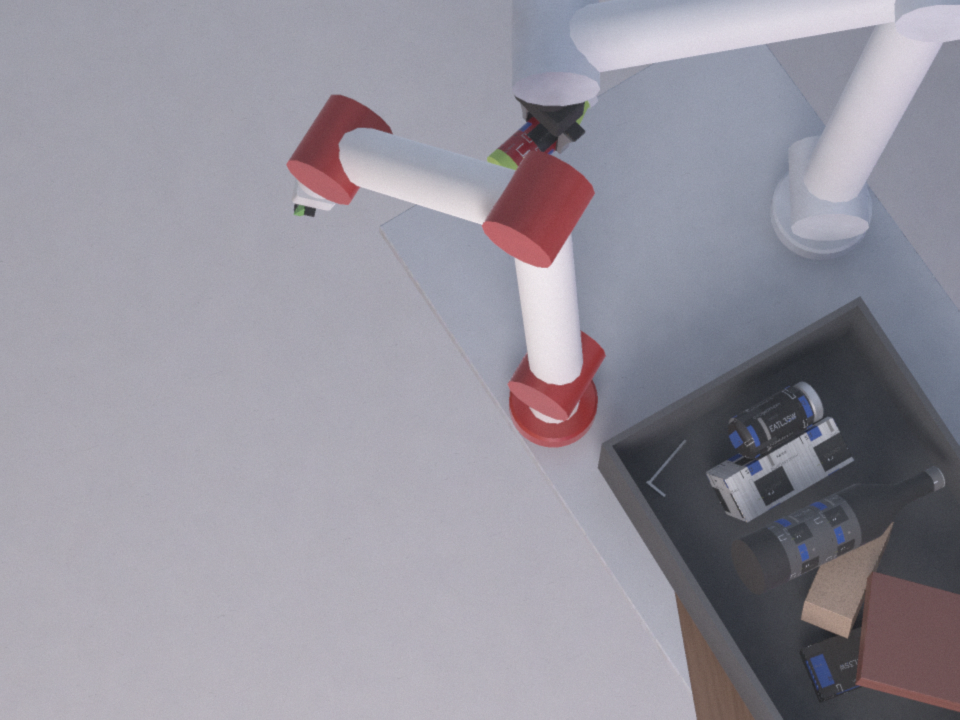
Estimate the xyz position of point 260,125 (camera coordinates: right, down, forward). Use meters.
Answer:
(-0.371, -0.396, 5.012)

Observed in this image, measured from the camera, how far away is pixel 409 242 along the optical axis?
4.069m

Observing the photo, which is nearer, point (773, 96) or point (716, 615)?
point (716, 615)

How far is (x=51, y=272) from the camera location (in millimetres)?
4930

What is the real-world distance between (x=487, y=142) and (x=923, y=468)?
4.233 feet

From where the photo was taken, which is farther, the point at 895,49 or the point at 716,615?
the point at 716,615

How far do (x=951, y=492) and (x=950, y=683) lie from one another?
30.7cm

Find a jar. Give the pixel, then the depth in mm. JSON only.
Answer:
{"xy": [775, 420], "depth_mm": 3848}

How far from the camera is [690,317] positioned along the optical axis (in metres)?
4.039

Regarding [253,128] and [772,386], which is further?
[253,128]

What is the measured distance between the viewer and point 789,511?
3955 millimetres

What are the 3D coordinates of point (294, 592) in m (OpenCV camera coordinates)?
(-0.298, 0.374, 4.770)

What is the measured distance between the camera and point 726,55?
415.6 cm

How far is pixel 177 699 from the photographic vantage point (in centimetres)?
471.6

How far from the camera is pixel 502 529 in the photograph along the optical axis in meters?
4.804

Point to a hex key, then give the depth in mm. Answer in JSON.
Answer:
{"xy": [662, 468], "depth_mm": 3966}

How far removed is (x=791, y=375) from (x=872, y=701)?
1.494 ft

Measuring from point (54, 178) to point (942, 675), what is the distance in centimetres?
191.2

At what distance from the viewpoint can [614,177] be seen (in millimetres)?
4100
